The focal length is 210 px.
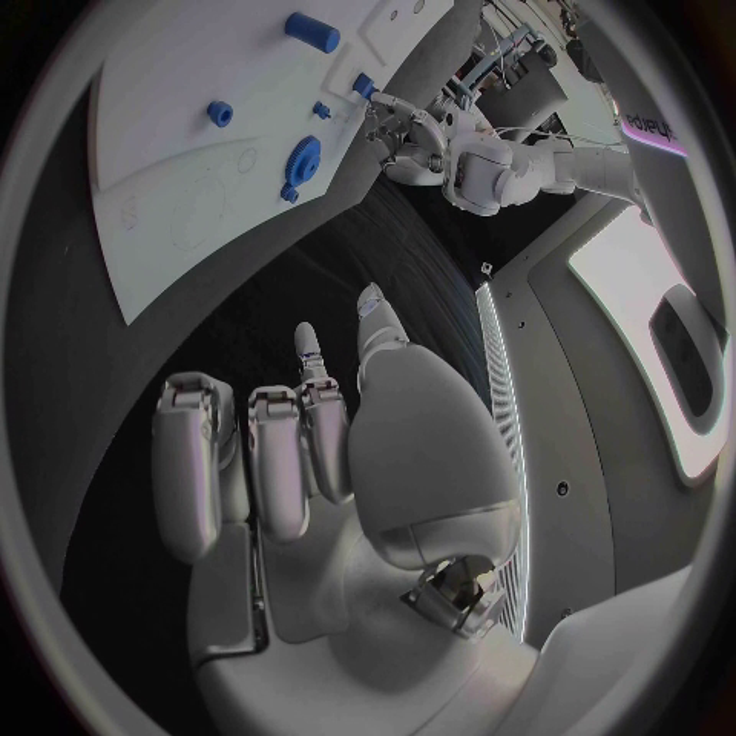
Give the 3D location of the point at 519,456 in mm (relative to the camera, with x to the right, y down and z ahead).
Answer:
(1084, 492, 1141)

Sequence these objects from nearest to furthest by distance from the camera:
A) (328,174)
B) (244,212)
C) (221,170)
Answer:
1. (221,170)
2. (244,212)
3. (328,174)

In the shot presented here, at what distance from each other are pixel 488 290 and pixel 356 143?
9.567ft

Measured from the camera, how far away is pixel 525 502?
94.4cm

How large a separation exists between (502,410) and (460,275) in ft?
5.664

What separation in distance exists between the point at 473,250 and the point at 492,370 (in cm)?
155.1

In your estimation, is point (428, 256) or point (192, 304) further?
point (428, 256)

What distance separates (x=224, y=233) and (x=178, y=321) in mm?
105

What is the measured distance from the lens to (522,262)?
212.2 centimetres

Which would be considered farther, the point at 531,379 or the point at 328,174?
the point at 531,379

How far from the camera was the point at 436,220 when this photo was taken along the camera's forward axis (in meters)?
2.437

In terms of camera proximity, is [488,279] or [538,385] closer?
[538,385]

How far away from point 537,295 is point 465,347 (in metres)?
1.054

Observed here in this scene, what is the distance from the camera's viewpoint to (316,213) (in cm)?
42.4

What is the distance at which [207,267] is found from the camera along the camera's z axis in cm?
19.9

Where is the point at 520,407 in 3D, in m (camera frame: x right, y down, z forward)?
(1.246, 0.249, 1.340)

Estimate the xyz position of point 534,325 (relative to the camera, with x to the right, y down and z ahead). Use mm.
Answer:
(1642, -322, 1559)

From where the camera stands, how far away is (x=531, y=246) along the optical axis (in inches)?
81.60

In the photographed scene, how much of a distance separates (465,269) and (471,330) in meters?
1.174

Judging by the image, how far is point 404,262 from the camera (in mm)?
1463

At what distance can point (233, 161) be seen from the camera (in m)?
0.127

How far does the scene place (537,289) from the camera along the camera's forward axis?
67.14 inches

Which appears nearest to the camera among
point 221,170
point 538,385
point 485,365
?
point 221,170
